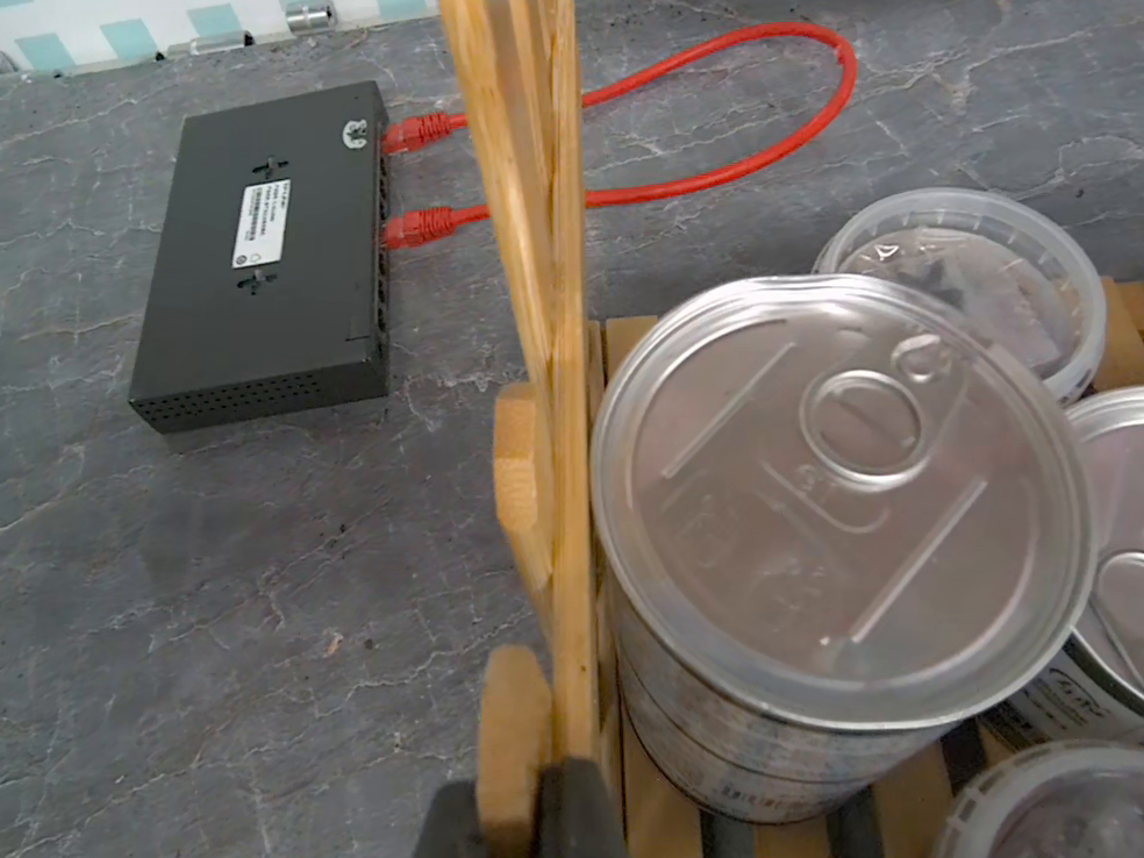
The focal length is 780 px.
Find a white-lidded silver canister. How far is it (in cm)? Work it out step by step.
Pixel: (834, 463)
Opposite edges: (612, 575), (1085, 501)
Span in pixels = sqrt((1085 - 612)^2 + (575 - 501)^2) = 479 px
Real span: about 7.7 cm
Distance from the camera = focal length * real span / span in pixels = 780 * 7.7 / 479 = 12.5 cm
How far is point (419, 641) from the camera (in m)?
0.268
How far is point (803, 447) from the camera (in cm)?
13.7
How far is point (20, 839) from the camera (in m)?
0.257
